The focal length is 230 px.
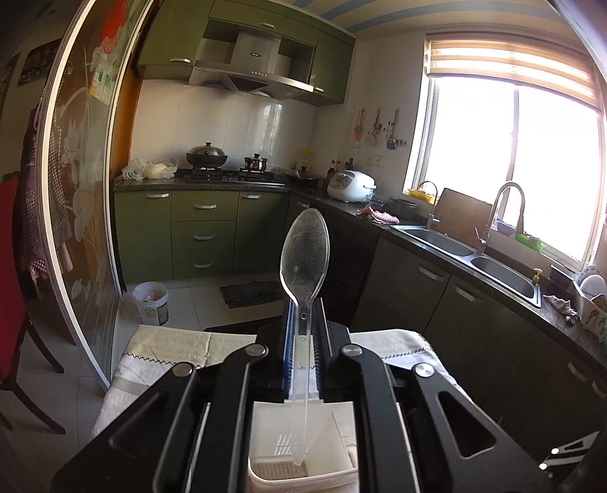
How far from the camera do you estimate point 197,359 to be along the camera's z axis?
32.7 cm

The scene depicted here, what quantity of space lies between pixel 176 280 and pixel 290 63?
222.7 centimetres

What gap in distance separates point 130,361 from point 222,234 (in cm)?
141.3

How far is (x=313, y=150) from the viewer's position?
2213mm

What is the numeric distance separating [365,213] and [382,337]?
2.622 feet

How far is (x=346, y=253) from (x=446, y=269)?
0.591 metres

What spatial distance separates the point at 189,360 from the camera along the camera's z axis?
32.0 centimetres

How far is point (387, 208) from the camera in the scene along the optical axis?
1.438m

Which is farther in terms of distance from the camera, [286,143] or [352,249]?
[286,143]

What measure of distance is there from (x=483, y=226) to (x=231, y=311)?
168.5 centimetres

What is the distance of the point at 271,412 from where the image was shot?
261 mm

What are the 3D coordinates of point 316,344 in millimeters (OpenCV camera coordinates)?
(6, 38, 88)

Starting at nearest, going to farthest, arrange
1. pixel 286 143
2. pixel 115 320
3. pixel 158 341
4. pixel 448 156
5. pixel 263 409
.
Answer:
pixel 263 409, pixel 158 341, pixel 115 320, pixel 448 156, pixel 286 143

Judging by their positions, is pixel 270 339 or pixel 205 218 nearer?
pixel 270 339

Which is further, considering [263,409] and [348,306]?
[348,306]

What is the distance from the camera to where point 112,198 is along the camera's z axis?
3.678ft

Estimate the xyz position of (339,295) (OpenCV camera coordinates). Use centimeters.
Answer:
(22.5, 28.2, 136.0)

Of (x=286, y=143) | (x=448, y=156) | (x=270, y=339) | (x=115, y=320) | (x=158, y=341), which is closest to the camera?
(x=270, y=339)

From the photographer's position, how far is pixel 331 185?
5.173 ft

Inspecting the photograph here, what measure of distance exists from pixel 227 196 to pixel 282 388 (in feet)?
5.235

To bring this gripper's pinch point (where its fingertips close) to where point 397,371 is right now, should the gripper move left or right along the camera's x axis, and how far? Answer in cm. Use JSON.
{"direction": "right", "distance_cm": 3.6}

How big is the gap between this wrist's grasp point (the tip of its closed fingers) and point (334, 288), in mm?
1296

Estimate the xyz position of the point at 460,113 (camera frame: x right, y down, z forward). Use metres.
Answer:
(1.117, -0.947, 1.151)

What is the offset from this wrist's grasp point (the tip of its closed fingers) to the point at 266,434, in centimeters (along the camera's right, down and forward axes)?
(-4.4, 20.4, 9.7)

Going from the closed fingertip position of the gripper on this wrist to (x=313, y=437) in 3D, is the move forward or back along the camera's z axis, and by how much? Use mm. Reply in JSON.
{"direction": "forward", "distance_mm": 106}

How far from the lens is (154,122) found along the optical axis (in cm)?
144.0

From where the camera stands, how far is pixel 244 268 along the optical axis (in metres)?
1.847
